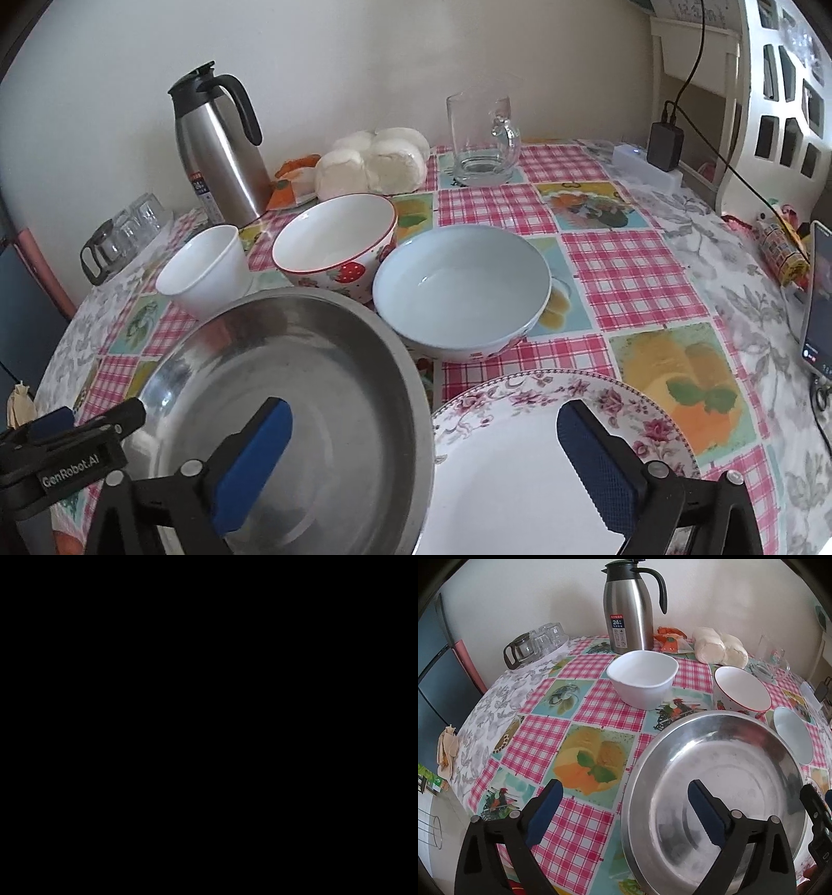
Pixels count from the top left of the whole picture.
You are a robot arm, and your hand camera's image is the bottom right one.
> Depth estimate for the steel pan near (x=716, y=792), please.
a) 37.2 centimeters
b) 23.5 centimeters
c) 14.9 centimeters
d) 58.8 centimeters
c) 14.9 centimeters
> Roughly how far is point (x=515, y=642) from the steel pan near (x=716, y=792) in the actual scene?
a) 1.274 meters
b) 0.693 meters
b) 0.693 meters
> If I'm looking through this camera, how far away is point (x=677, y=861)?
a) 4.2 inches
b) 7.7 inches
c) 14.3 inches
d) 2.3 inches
a) 4.2 inches
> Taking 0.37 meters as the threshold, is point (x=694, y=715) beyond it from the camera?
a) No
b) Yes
a) No
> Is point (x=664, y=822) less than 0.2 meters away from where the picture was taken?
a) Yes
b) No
a) Yes
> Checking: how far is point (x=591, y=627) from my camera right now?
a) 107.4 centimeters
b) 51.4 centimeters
b) 51.4 centimeters
